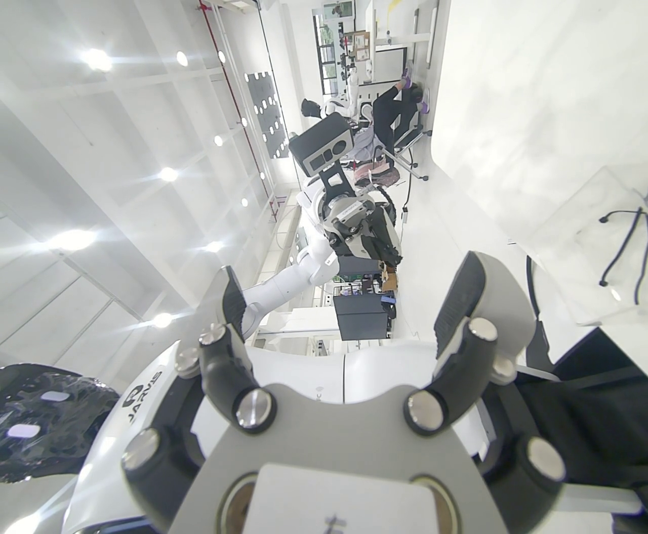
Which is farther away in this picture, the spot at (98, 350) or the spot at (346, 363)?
The spot at (98, 350)

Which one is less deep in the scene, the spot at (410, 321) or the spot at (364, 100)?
The spot at (364, 100)

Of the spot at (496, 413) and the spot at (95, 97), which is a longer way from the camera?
The spot at (95, 97)

